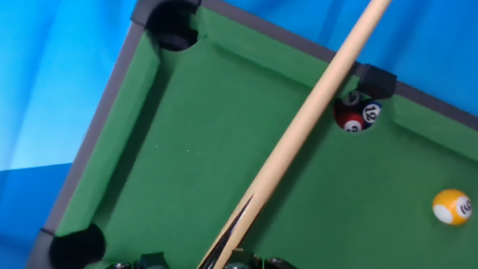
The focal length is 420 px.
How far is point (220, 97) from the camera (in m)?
0.311
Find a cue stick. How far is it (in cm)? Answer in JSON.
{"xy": [305, 126], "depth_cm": 28.7}
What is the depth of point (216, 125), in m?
0.313
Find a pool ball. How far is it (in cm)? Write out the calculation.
Position in the image: (452, 206)
Edges: (452, 189), (452, 224)
Span in pixels = 224 - 189 = 35 px
True span ≈ 2.5 cm
Depth = focal length * true span / span in pixels = 420 * 2.5 / 35 = 30.0 cm
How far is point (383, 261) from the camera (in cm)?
33.0
